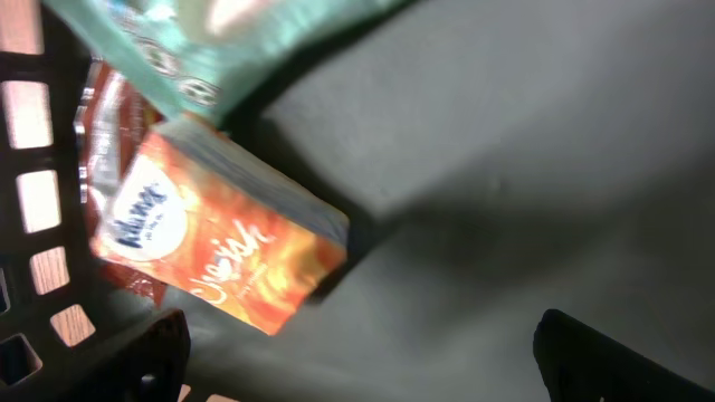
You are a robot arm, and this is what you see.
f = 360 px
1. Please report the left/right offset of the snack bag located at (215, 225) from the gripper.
Left: 4.6 cm.
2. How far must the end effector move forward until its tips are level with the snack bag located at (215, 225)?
Approximately 3.1 cm.
